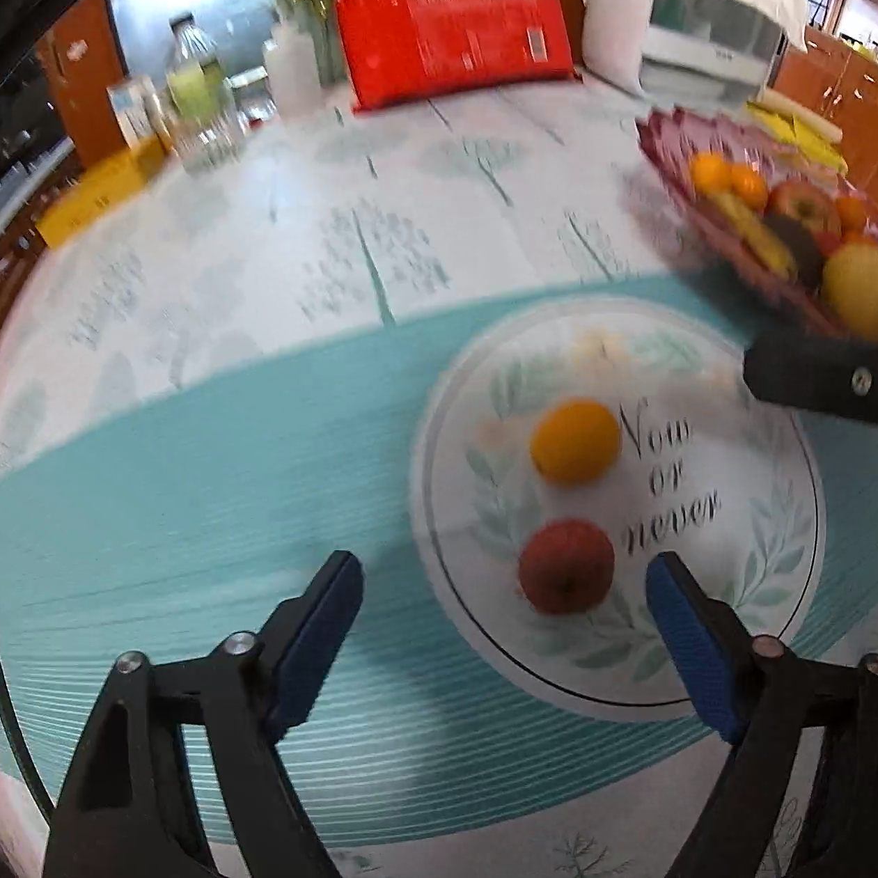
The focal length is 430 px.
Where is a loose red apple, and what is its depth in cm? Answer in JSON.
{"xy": [566, 567], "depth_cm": 13.2}
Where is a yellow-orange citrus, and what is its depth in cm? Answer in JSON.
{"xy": [575, 441], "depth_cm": 15.6}
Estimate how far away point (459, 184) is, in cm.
26.9
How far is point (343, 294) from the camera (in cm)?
21.7
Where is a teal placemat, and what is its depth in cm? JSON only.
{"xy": [154, 530], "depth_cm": 15.4}
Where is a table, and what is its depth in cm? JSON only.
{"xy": [237, 266], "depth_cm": 22.9}
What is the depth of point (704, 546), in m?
0.166
